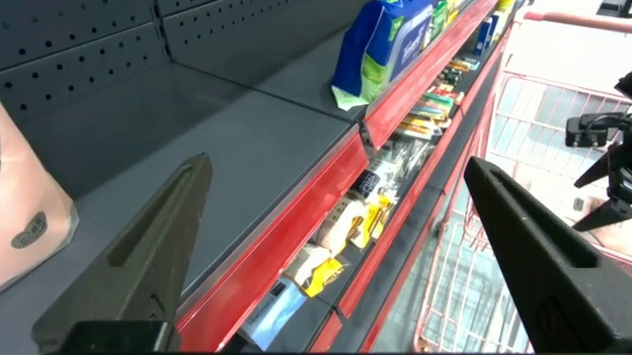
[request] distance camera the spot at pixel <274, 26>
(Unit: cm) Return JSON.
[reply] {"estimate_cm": 58.3}
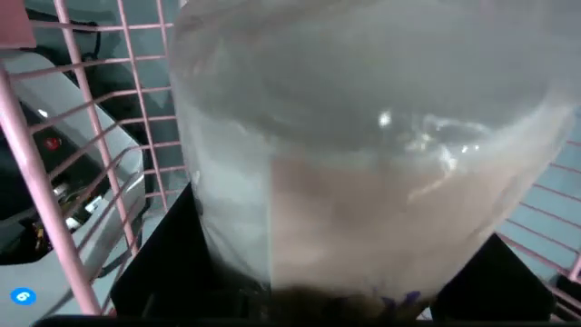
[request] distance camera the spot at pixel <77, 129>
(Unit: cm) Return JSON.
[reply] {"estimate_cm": 58.8}
